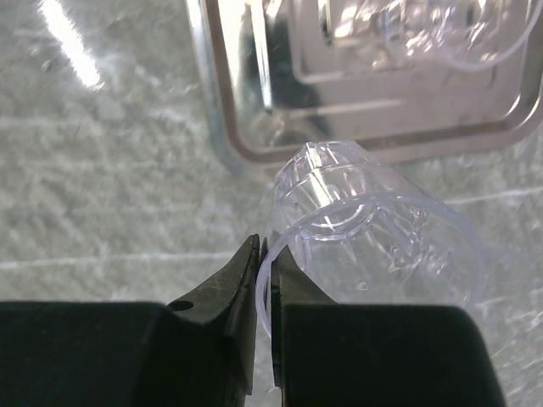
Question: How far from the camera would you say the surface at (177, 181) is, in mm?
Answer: 246

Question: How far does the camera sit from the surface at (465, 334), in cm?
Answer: 3.2

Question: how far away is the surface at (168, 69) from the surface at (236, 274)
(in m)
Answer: 0.174

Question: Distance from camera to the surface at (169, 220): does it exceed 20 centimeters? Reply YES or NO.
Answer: YES

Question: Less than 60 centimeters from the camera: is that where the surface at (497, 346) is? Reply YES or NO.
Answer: YES

